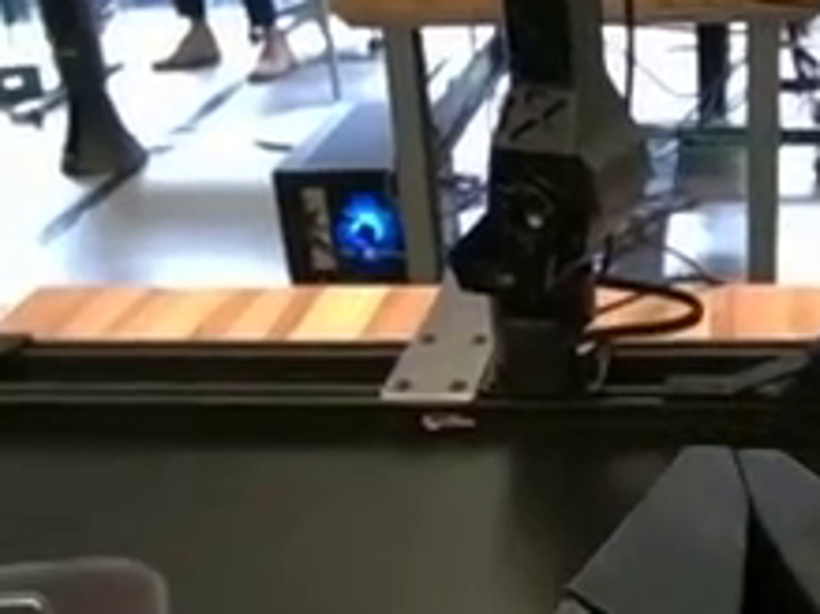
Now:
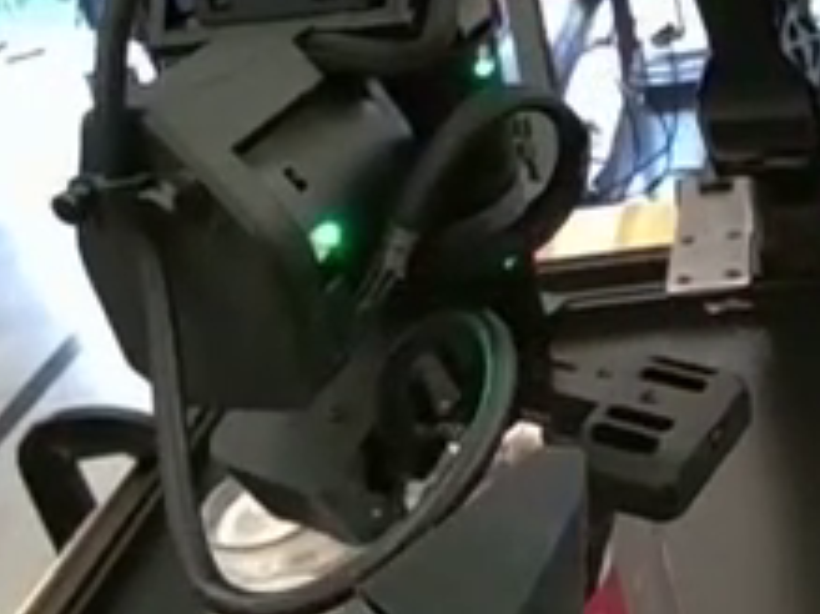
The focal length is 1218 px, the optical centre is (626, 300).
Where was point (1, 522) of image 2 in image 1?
out of view
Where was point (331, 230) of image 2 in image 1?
moved
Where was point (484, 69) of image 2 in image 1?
moved
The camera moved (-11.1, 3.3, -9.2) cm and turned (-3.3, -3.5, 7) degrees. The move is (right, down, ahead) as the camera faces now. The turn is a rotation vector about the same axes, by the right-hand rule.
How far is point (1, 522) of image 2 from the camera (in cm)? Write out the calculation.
Match in image 1: out of view, so can't triangulate
Depth ~ 222.9 cm
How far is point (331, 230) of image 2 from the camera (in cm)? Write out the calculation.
Match in image 1: it moved, so can't triangulate
Depth ~ 27.6 cm
